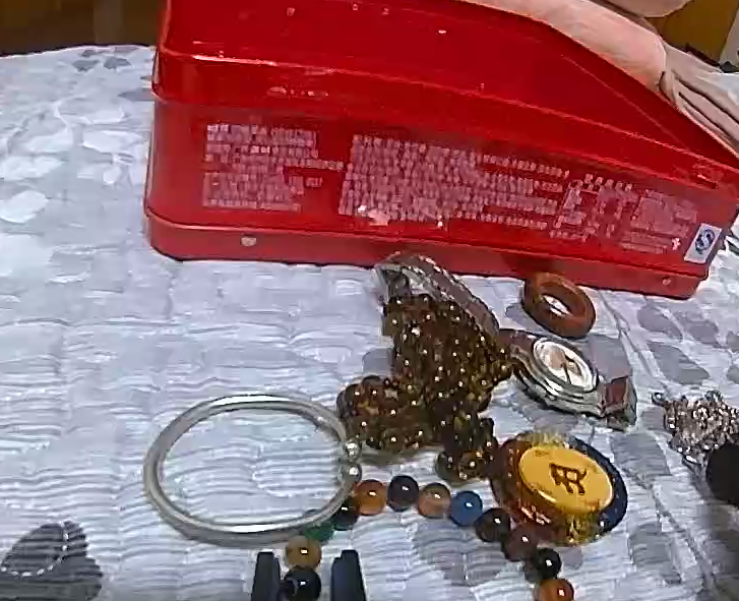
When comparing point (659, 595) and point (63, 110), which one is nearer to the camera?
point (659, 595)

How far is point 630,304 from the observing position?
248mm

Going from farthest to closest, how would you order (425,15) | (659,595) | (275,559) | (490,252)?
1. (425,15)
2. (490,252)
3. (659,595)
4. (275,559)

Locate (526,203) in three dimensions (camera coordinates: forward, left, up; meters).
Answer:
(0.215, -0.055, 0.035)

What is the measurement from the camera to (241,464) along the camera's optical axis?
13.9 centimetres

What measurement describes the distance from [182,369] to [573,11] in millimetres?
963

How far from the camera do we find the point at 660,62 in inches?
36.86

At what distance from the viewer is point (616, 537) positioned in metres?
0.147

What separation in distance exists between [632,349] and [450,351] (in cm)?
8.9

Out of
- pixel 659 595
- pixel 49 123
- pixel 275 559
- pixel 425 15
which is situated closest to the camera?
pixel 275 559

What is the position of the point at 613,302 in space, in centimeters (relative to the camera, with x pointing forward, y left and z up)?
(24.4, -10.0, 0.2)

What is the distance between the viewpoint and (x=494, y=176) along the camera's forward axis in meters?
0.205

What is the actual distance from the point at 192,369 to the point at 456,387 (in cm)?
7.0

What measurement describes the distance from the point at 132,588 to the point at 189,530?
0.018m

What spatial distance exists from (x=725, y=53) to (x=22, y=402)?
3.824 meters

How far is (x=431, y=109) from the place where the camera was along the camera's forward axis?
18.4cm

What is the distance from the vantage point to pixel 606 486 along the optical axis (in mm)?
152

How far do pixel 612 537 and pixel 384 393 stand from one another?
7.2 centimetres

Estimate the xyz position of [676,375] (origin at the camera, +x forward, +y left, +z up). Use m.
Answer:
(0.215, -0.116, -0.024)

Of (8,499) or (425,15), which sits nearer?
(8,499)

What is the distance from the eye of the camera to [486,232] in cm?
21.9

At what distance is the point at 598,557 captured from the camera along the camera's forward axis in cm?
14.0

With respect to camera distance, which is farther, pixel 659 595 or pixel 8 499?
pixel 659 595
